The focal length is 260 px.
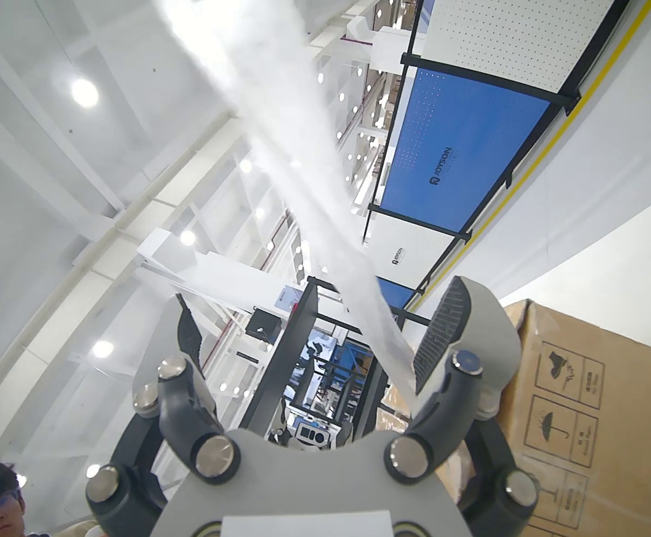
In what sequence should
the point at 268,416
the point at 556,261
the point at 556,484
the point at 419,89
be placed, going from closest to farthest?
1. the point at 556,484
2. the point at 268,416
3. the point at 556,261
4. the point at 419,89

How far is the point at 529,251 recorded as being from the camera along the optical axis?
166.2 cm

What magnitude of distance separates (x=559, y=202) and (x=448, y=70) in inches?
45.48

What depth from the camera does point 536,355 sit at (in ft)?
0.56

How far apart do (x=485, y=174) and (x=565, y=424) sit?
2629 millimetres

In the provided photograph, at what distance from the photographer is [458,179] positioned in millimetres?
2419

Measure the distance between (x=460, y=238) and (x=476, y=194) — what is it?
58.5 centimetres

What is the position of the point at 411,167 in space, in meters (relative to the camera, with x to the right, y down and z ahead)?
(0.826, -0.958, 2.517)

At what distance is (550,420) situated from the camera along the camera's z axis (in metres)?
0.16

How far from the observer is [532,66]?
1532mm

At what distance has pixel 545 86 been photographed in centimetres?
158.5

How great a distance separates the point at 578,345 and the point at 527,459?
8.3 centimetres

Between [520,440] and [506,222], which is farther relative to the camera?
[506,222]

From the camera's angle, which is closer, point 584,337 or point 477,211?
point 584,337

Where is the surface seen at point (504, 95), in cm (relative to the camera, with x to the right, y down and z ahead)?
(125.3, -120.5, 173.0)

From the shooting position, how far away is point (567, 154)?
4.961 ft

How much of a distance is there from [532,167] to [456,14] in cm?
121.7

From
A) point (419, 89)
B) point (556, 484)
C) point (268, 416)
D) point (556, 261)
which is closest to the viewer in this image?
point (556, 484)

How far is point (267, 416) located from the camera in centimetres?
87.1

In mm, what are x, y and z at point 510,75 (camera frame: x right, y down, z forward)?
(1224, -1276, 1620)

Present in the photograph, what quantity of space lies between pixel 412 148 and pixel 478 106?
617mm

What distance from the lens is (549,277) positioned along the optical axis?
1.395 ft

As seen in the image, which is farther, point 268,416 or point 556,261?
point 556,261
